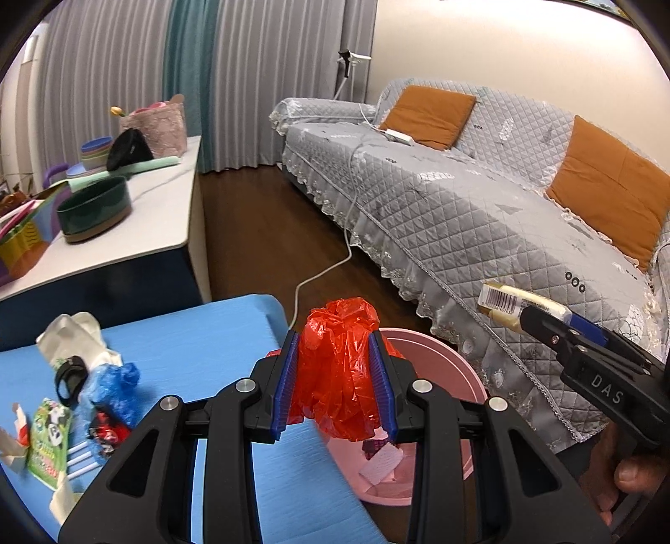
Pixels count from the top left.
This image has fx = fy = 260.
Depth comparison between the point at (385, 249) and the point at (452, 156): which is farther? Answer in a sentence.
The farther one is the point at (452, 156).

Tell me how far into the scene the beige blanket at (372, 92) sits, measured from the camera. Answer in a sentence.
I can't find the beige blanket in this picture.

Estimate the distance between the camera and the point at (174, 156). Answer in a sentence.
I'd say 0.551 meters.

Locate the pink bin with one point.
(443, 368)

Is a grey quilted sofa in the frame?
yes

